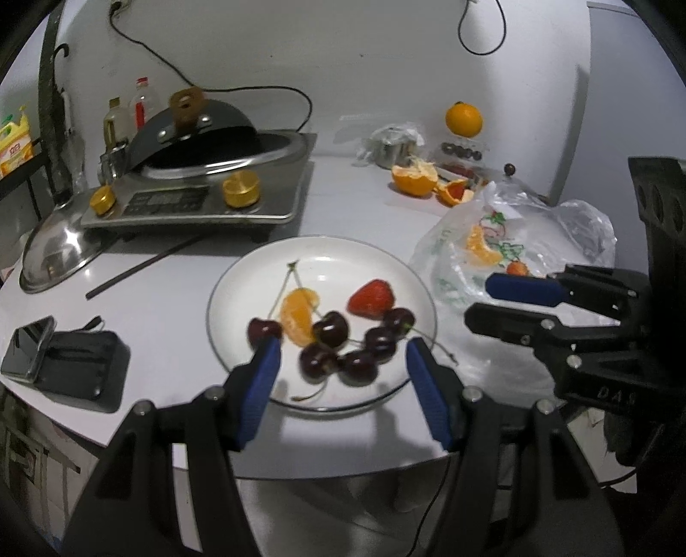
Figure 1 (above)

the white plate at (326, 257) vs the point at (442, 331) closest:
point at (442, 331)
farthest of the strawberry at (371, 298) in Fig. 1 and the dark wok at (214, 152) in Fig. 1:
dark wok
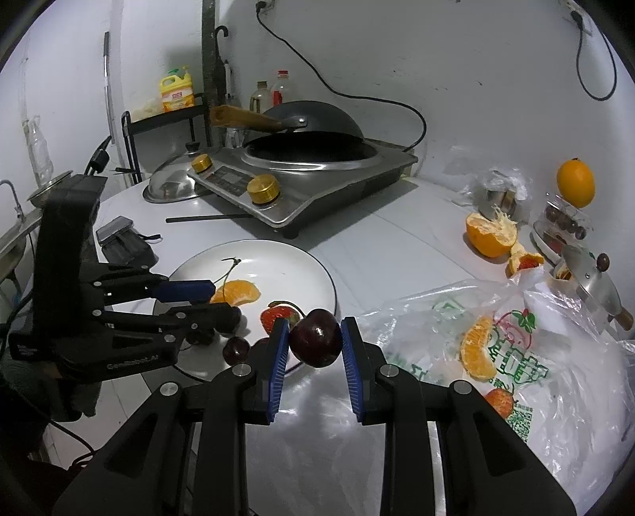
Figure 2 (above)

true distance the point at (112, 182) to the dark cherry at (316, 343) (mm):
1480
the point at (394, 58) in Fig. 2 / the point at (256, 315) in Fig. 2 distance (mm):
670
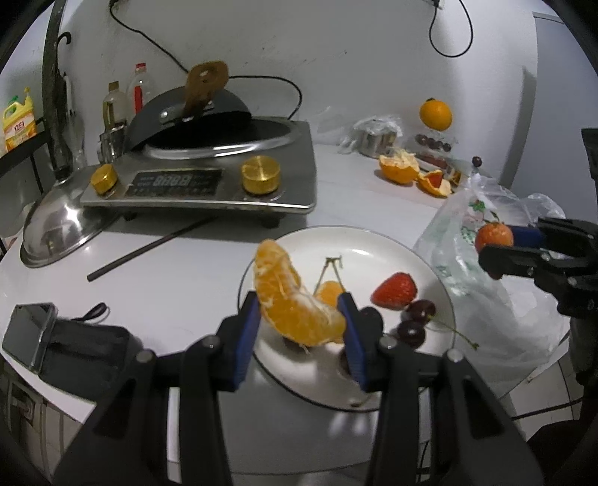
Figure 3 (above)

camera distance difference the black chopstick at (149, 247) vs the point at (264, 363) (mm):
113
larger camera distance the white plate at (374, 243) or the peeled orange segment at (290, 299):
white plate
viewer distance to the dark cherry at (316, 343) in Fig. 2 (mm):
106
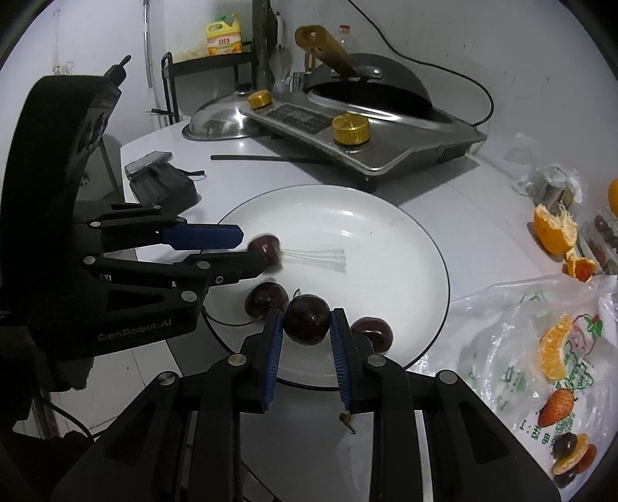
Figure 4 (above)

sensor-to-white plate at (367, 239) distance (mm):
212
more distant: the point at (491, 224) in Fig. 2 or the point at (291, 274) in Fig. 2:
point at (491, 224) in Fig. 2
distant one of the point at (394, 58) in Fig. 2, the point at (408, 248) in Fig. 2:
point at (394, 58) in Fig. 2
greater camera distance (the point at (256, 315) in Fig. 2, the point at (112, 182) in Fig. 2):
point at (112, 182) in Fig. 2
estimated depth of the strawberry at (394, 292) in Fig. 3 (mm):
181
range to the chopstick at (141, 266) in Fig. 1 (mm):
260
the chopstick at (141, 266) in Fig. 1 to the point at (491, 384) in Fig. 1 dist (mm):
400
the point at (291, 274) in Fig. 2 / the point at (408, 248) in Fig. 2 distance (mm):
182
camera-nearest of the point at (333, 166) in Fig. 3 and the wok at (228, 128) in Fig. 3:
wok at (228, 128) in Fig. 3
